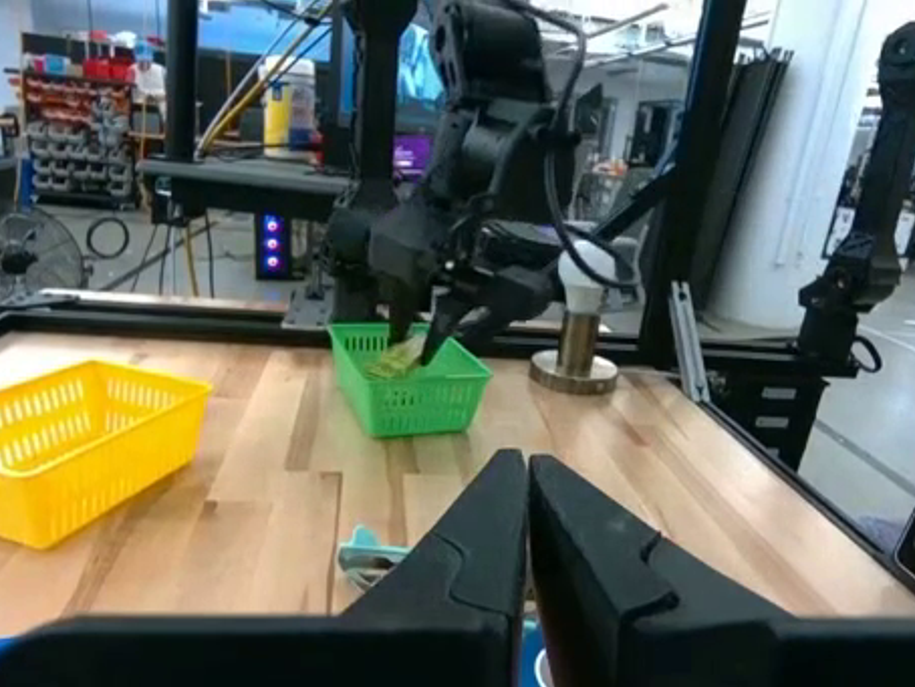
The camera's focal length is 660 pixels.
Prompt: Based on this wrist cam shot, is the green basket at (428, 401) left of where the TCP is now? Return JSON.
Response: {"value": true}

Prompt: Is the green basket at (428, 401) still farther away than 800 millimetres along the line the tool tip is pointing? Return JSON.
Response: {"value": false}

